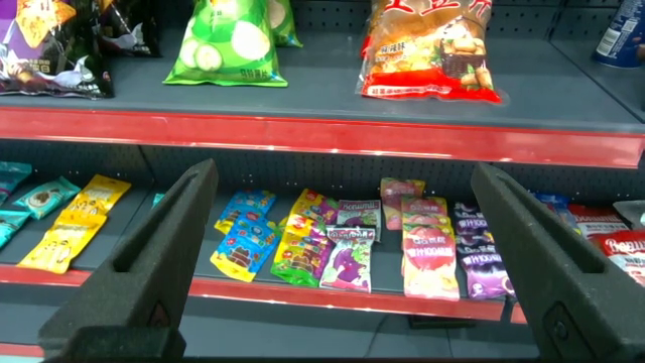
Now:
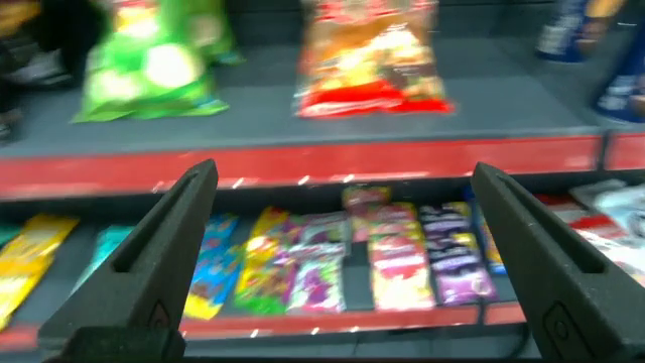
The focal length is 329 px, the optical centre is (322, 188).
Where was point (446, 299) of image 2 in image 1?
[473, 293]
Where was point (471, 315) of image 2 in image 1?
[495, 310]
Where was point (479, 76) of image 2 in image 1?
[530, 73]
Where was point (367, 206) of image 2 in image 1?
[401, 197]
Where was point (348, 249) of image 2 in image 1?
[377, 236]
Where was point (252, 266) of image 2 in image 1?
[288, 241]
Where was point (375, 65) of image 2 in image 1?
[432, 53]
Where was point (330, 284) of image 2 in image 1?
[361, 265]
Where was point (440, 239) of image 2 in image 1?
[472, 236]
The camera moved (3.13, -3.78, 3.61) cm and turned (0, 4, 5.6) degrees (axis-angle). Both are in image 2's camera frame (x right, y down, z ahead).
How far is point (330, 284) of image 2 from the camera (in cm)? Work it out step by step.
In image 1: (361, 265)
Lens distortion: small
Corrected for the turn = (361, 265) rotated by (0, -4, -5.6) degrees = (345, 261)
Disparity in y = 261 − 284 = -23 px
Pixels from centre = 261 − 188 = 73 px
Depth = (focal length × move down − pixels from centre × move ahead) ÷ disparity = (329 × (-3.78) − 73 × 3.61) ÷ (-23) = (-1243.62 − 263.53) ÷ (-23) = -1507.15 ÷ (-23) = 65.5 cm
